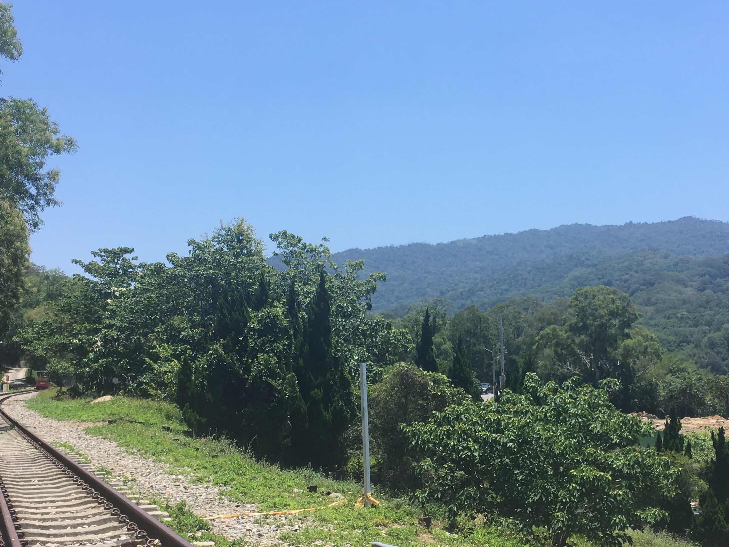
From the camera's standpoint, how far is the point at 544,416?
50.8ft

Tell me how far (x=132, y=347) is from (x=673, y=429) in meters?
25.7

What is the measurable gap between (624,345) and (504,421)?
6662 centimetres

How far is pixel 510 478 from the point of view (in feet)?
46.3

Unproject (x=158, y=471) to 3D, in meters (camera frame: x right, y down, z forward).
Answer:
(-3.64, 3.53, 14.75)

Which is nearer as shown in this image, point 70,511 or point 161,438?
point 70,511

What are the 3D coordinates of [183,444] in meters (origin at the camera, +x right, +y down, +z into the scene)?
(-4.27, 4.08, 19.70)

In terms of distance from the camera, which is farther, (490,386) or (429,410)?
(490,386)

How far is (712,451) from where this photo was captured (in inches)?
1343

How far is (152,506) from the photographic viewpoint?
10.2m

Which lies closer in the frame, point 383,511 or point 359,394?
point 383,511

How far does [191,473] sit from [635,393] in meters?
65.7

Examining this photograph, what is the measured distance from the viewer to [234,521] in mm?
9735

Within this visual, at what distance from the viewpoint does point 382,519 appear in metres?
10.1

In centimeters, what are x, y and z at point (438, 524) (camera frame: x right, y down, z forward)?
(101, 340, 1099)

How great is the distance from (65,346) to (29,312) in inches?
1138

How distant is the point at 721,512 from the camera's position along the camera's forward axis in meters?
26.4

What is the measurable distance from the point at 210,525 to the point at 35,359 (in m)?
74.7

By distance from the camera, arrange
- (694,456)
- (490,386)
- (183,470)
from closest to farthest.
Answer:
(183,470)
(694,456)
(490,386)

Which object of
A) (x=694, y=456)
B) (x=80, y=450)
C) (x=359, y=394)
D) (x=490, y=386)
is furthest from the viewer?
(x=490, y=386)

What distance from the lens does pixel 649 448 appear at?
53.3 ft

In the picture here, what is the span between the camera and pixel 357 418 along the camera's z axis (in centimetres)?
2279

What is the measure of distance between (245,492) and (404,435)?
29.8ft
